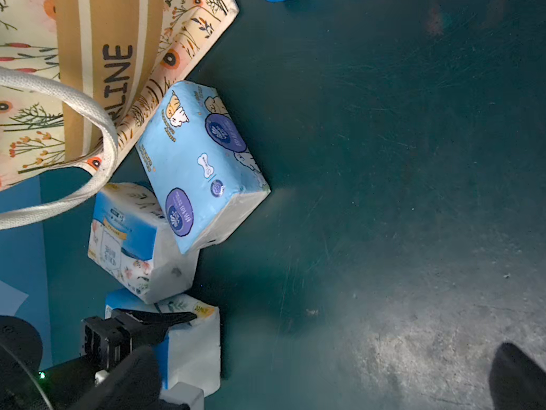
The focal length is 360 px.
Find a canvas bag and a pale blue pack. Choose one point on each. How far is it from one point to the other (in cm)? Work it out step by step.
Canvas bag: pixel (26, 8), depth ≈ 28.9 cm
Pale blue pack: pixel (209, 184), depth ≈ 33.7 cm
Difference across the image ≈ 19.1 cm
Depth difference = 33.7 − 28.9 = 4.8 cm
Distance = √(difference across the image² + depth difference²) = √(19.1² + 4.8²) = 19.7 cm
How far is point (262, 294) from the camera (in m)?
0.372
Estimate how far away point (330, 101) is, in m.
0.327
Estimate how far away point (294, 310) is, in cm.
34.8
